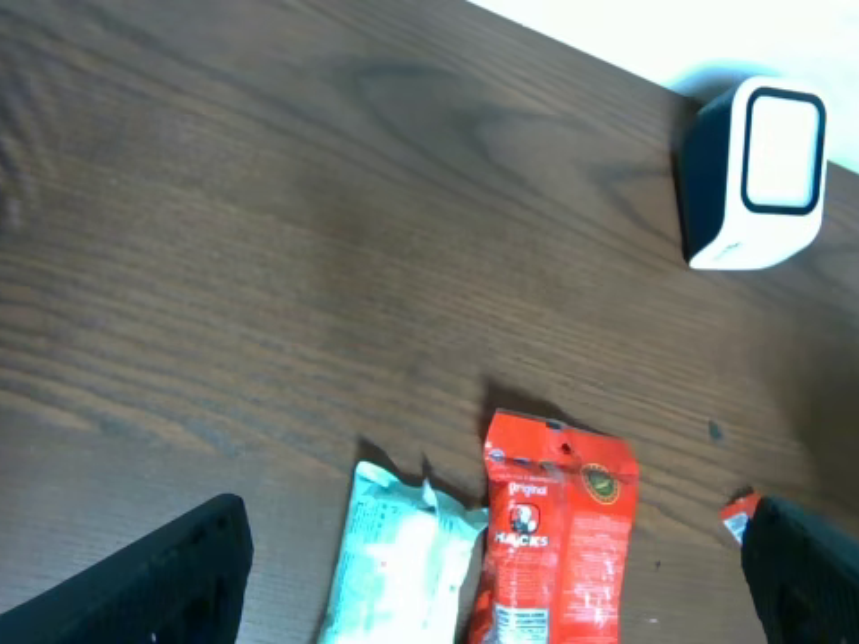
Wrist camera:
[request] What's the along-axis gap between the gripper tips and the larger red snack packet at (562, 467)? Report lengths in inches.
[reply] Roughly 8 inches
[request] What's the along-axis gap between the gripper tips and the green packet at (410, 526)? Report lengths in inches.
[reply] Roughly 7 inches
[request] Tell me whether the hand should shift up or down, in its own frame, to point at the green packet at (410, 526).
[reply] Down
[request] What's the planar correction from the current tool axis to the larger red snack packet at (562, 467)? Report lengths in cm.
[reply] 4 centimetres right, 16 centimetres down
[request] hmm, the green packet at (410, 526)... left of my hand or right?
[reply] Left
